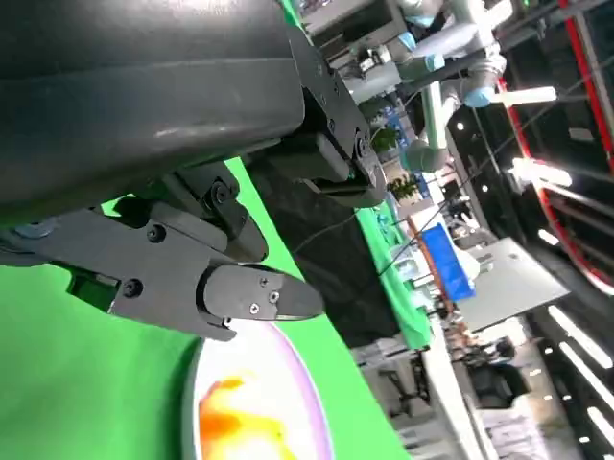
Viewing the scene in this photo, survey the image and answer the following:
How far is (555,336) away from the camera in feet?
16.728

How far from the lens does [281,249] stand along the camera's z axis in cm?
56.0

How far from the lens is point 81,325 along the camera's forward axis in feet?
0.683

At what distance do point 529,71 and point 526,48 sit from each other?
1.071 ft

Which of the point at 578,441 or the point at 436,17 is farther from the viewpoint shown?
the point at 578,441

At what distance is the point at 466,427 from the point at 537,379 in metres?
4.675

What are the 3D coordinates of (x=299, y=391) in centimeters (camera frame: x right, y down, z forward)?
(-1.3, 16.2, 38.0)

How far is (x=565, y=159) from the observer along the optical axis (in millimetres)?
5143

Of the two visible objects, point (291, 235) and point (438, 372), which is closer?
point (291, 235)

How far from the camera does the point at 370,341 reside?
1.103m

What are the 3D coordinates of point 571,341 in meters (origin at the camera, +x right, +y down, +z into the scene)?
(3.455, 1.481, 4.984)

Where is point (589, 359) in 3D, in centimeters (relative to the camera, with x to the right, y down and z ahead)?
(352.8, 164.6, 475.1)

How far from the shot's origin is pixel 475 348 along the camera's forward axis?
16.536 feet

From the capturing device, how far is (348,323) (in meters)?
1.095

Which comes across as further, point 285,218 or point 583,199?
point 583,199

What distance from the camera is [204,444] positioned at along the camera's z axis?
0.228 meters

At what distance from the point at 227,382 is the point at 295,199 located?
2.474 feet

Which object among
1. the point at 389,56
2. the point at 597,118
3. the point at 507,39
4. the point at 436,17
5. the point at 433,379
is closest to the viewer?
the point at 507,39

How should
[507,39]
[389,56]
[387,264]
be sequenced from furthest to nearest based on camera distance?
[389,56] > [387,264] > [507,39]

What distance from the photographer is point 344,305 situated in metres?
1.078

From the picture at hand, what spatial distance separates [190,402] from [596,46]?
4687 mm

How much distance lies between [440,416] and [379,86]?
4.238 ft

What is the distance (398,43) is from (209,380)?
150.9 centimetres
